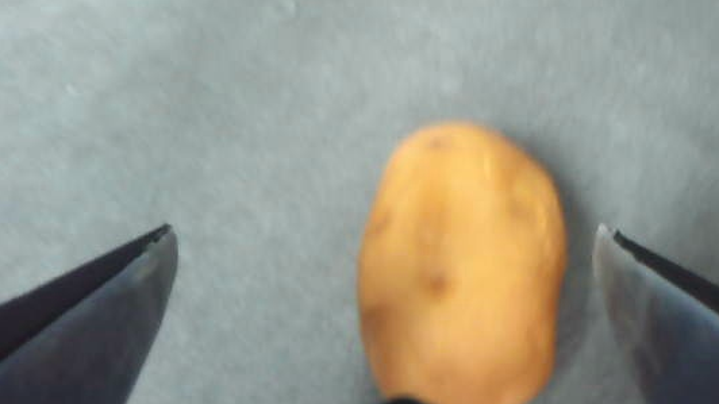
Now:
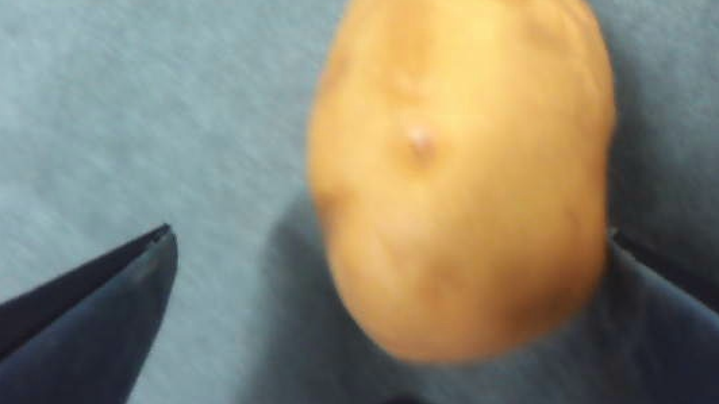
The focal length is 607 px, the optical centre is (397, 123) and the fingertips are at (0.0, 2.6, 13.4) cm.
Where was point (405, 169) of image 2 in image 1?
[426, 295]
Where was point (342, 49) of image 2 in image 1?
[387, 207]
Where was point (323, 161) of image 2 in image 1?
[371, 283]
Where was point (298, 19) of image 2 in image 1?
[341, 153]
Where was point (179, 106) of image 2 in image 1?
[246, 213]
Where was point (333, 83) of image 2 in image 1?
[380, 230]
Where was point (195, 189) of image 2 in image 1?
[256, 280]
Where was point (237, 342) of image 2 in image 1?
[282, 403]
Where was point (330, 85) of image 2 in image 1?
[378, 232]
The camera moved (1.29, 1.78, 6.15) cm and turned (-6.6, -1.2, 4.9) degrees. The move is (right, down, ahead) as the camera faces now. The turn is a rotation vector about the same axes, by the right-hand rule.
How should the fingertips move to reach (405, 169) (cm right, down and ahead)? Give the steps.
Match in image 1: (426, 295)
Lens distortion: small
Without the rotation = (426, 295) rotated by (6.6, 1.2, -4.9) degrees = (449, 218)
Disparity in y = 218 − 169 = 49 px
Pixels from centre = 218 − 123 = 95 px
Depth = (focal length × move down − pixels from centre × move ahead) / disparity = (607 × 1.78 − 95 × 6.15) / 49 = (1080.46 − 584.25) / 49 = 496.21 / 49 = 10.1 cm
Right of the camera = (x − centre x) × depth / focal length = (405 − 397) × 10.1 / 607 = 0.1 cm
Down from the camera = (y − centre y) × depth / focal length = (169 − 123) × 10.1 / 607 = 0.8 cm
From the fingertips = (right, down, depth) − fingertips = (0.1, 0.8, 10.1) − (0.0, 2.6, 13.4) = (0.1, -1.8, -3.3) cm
Between the fingers? no
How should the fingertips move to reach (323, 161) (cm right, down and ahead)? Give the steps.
Match in image 1: (371, 283)
Lens distortion: small
Without the rotation = (371, 283) rotated by (6.6, 1.2, -4.9) degrees = (395, 211)
Disparity in x = 395 − 323 = 72 px
Pixels from centre = 395 − 397 = -2 px
Depth = (focal length × move right − pixels from centre × move ahead) / disparity = (607 × 1.29 − (-2) × 6.15) / 72 = (783.03 − (-12.3)) / 72 = 795.33 / 72 = 11.0 cm
Right of the camera = (x − centre x) × depth / focal length = (323 − 397) × 11.0 / 607 = -1.3 cm
Down from the camera = (y − centre y) × depth / focal length = (161 − 123) × 11.0 / 607 = 0.7 cm
From the fingertips = (right, down, depth) − fingertips = (-1.3, 0.7, 11.0) − (0.0, 2.6, 13.4) = (-1.3, -1.9, -2.4) cm
Between the fingers? no
